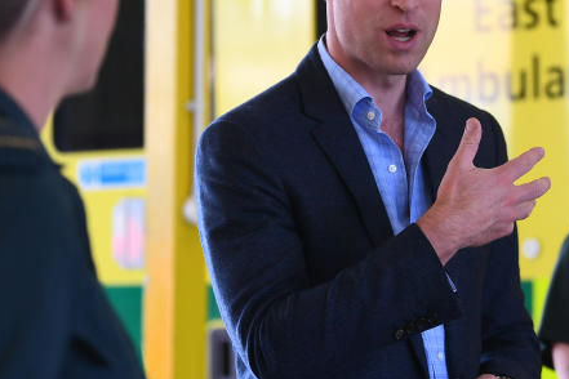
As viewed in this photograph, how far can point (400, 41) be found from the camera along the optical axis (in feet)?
7.22

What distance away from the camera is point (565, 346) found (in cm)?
286

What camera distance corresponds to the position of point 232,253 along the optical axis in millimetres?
2087

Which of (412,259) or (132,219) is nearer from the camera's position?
(412,259)

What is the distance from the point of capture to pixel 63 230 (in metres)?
1.36

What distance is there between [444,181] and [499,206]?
0.08 meters

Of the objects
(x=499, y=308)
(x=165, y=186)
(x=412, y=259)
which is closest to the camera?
(x=412, y=259)

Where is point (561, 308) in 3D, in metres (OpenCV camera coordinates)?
(0.53, 0.23, 2.89)

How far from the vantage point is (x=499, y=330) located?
92.4 inches

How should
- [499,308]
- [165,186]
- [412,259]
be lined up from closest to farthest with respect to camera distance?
1. [412,259]
2. [499,308]
3. [165,186]

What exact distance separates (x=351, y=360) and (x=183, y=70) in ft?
5.92

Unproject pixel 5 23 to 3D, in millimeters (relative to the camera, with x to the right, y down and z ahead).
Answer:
(-257, -154, 1442)

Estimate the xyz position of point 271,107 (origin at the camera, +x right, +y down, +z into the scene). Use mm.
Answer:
(-18, -117, 2192)

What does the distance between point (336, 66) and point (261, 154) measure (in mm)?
216

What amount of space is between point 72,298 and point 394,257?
2.11 feet

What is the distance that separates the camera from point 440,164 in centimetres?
224

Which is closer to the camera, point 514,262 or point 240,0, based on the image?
point 514,262

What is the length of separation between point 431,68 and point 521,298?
1.12 metres

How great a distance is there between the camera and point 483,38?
335cm

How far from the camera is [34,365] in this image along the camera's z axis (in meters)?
1.32

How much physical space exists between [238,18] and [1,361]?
99.5 inches

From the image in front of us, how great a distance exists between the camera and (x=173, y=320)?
364 cm

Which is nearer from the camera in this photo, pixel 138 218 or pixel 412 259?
pixel 412 259
